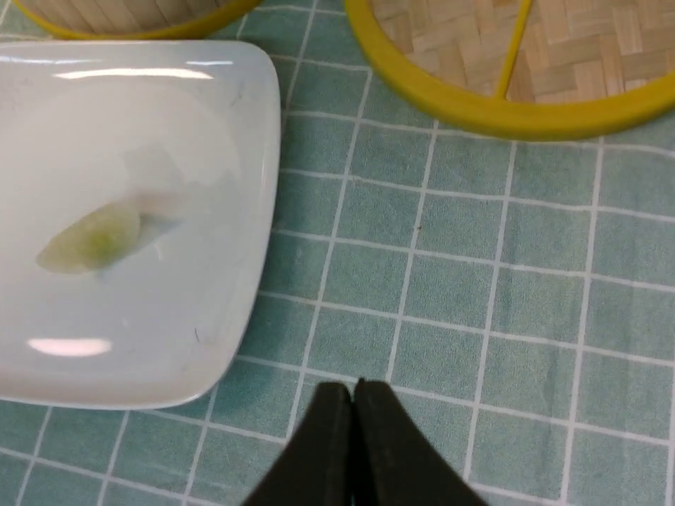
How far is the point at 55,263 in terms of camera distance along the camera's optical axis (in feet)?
1.27

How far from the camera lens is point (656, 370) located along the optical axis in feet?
1.06

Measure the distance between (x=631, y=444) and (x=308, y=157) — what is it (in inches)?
9.38

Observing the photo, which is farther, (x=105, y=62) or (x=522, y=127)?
(x=105, y=62)

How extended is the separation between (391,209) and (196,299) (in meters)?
0.13

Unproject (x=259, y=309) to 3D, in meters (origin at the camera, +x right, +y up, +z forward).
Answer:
(-0.046, -0.033, 0.371)

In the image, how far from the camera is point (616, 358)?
1.079 feet

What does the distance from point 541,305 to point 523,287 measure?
0.52 inches

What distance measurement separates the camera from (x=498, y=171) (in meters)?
0.38

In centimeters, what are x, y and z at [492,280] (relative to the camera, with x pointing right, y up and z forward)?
(8.6, -1.5, 35.3)

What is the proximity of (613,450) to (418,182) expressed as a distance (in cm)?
17.8

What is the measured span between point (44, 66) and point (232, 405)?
0.27m

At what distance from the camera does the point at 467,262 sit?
35.9cm

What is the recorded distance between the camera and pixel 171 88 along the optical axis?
42.8 cm

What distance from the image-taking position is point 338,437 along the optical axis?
0.09 meters

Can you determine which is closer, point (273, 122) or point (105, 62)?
point (273, 122)

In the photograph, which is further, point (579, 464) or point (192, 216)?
point (192, 216)

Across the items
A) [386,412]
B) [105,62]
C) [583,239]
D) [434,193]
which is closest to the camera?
[386,412]

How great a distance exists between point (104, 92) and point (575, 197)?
12.26 inches

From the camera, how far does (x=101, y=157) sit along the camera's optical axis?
420 millimetres

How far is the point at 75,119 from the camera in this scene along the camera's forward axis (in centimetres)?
43.3

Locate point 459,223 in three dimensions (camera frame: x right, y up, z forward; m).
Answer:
(0.070, 0.017, 0.368)

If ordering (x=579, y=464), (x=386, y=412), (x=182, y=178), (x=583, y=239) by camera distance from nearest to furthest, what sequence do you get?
(x=386, y=412)
(x=579, y=464)
(x=583, y=239)
(x=182, y=178)
